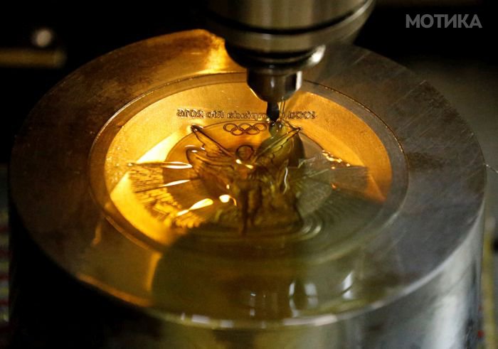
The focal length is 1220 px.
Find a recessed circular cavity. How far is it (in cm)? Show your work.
Position in the image: (247, 170)
Edge pixels: (89, 161), (401, 180)
Span in the image = √((401 - 89)² + (180 - 161)²) = 313 px
Physical span ≈ 9.0 cm
Distance from the camera = focal length × physical span / span in the image = 1220 × 9.0 / 313 = 35.1 cm
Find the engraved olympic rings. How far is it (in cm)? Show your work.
Position in the image: (245, 128)
Edge pixels: (223, 129), (266, 128)
Span in the image = √((266 - 223)² + (129 - 128)²) = 43 px
Physical span ≈ 1.3 cm
Distance from the camera = focal length × physical span / span in the image = 1220 × 1.3 / 43 = 36.9 cm
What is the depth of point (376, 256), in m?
0.322
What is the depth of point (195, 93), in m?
0.375
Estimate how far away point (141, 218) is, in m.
0.334
